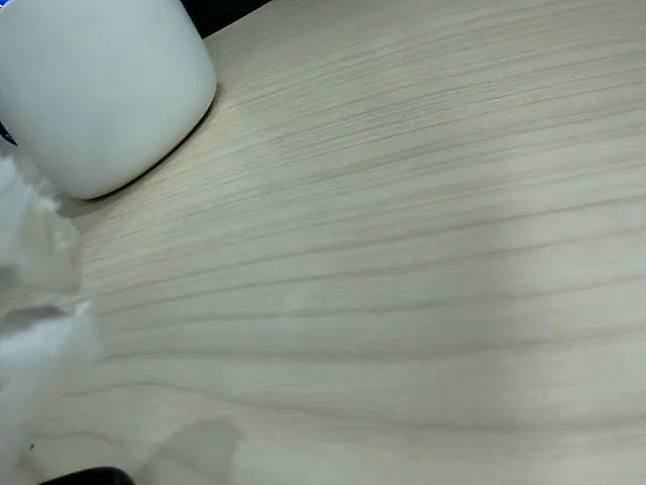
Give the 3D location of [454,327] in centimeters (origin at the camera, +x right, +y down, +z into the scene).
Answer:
(1.6, 1.1, 9.1)

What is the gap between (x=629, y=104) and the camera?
0.357 feet

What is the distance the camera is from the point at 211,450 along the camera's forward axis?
0.311 feet

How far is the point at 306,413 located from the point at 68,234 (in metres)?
0.150

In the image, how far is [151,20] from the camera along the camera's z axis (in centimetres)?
17.2

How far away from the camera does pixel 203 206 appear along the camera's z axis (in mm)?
159

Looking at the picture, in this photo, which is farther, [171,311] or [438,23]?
[438,23]

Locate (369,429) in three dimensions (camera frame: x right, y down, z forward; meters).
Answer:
(0.003, 0.025, 0.084)

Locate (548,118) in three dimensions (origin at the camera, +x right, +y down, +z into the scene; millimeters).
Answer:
(42, -29, 118)

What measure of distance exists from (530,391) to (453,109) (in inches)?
3.16

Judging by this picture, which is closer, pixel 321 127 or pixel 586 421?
pixel 586 421

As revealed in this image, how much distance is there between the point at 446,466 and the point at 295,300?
4.9 cm

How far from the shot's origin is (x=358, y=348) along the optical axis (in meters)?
0.097

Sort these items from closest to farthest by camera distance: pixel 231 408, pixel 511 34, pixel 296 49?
pixel 231 408 < pixel 511 34 < pixel 296 49

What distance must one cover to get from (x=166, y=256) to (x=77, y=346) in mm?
35

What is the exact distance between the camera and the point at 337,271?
0.114 metres

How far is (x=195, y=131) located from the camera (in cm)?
20.7

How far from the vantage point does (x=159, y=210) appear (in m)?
0.172

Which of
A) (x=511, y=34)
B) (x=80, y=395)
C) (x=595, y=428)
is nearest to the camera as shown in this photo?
(x=595, y=428)

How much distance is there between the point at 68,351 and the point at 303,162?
8.0cm

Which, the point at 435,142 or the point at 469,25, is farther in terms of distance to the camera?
the point at 469,25

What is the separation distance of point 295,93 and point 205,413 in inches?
4.65

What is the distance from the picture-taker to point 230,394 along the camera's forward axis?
10.2cm
